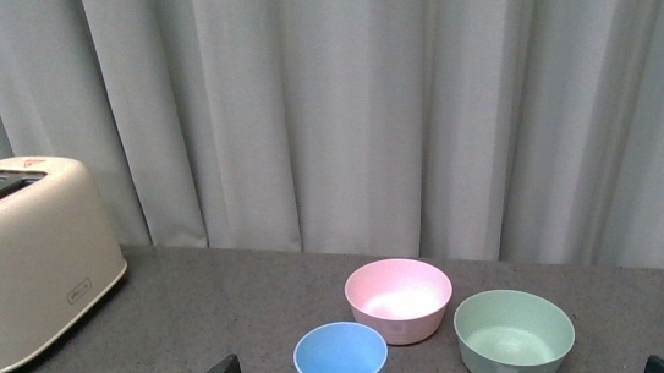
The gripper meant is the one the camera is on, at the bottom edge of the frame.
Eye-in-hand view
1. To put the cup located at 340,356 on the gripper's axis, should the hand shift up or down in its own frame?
down
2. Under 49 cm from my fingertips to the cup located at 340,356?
yes
